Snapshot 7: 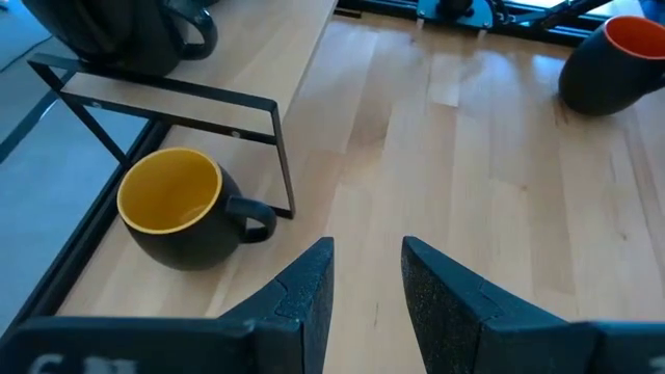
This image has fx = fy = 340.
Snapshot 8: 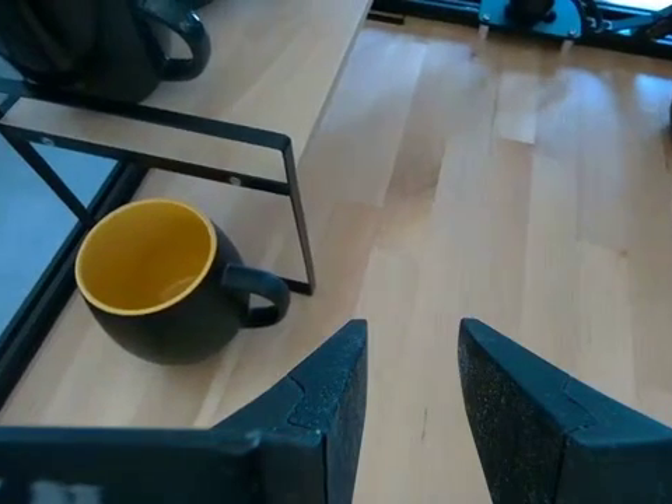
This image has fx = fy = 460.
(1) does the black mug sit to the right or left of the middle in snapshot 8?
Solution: left
